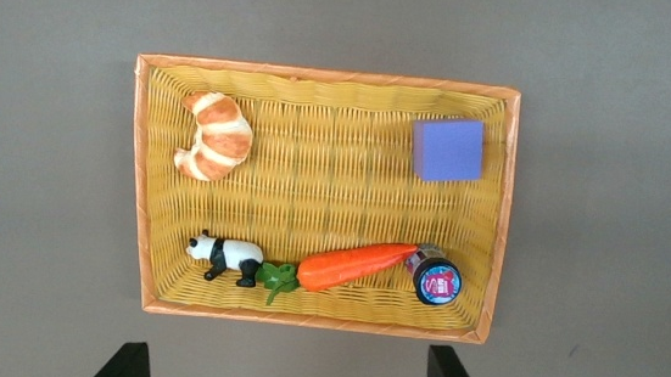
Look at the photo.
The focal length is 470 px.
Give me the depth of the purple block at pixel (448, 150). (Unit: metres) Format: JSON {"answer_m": 0.483}
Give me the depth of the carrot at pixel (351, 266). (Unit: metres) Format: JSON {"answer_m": 0.550}
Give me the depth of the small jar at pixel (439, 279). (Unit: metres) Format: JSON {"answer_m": 0.491}
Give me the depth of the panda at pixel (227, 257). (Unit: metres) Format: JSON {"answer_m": 0.546}
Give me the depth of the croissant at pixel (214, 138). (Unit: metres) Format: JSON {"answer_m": 0.500}
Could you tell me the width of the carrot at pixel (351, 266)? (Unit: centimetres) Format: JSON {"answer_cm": 3.5}
